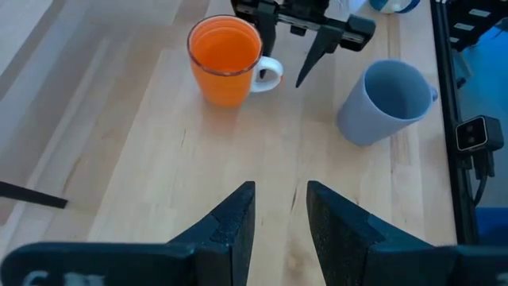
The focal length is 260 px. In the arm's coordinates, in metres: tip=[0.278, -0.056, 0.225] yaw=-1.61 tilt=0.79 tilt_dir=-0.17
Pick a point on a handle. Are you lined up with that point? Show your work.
Handle: pixel (270, 73)
Where the gripper would land if it went straight down: (239, 239)
Error right in the picture ≈ 0.032 m
Error up in the picture ≈ 0.212 m
Picture right, in the arm's axes = (cos(yaw), sin(yaw)) = (cos(-1.61), sin(-1.61)) = (-0.039, -0.999)
Picture up, in the arm's axes = (-sin(yaw), cos(yaw)) = (0.999, -0.039)
Move = error right × picture right + error up × picture up = 0.032 × (-0.039, -0.999) + 0.212 × (0.999, -0.039) = (0.211, -0.040) m
Target = tip + move = (0.278, -0.056) + (0.211, -0.040) = (0.489, -0.096) m
Length of the move = √(0.211² + (-0.040)²) = 0.215 m
Lined up (within 0.02 m)? 0.215 ≥ 0.02, so no
